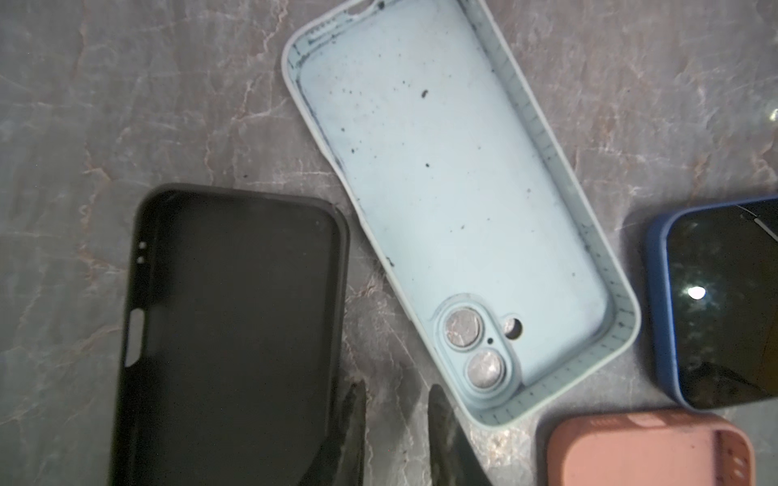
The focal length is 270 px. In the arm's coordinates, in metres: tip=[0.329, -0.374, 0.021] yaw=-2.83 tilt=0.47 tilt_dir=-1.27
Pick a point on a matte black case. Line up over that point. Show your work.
Matte black case: pixel (236, 336)
Where the gripper would land: (395, 379)
Error right in the picture ≈ -0.061 m
Error up in the picture ≈ 0.016 m
Picture right, in the arm's axes = (cos(yaw), sin(yaw)) = (cos(-2.83), sin(-2.83)) = (-0.952, -0.307)
Picture up, in the arm's axes = (-sin(yaw), cos(yaw)) = (0.307, -0.952)
Move = error right × picture right + error up × picture up = -0.061 × (-0.952, -0.307) + 0.016 × (0.307, -0.952) = (0.063, 0.003) m
New position = tip + move = (0.329, -0.374) + (0.063, 0.003) = (0.392, -0.371) m
Distance to move = √(0.063² + 0.003²) = 0.063 m
Lined up to begin with (within 0.02 m)? 0.063 ≥ 0.02, so no
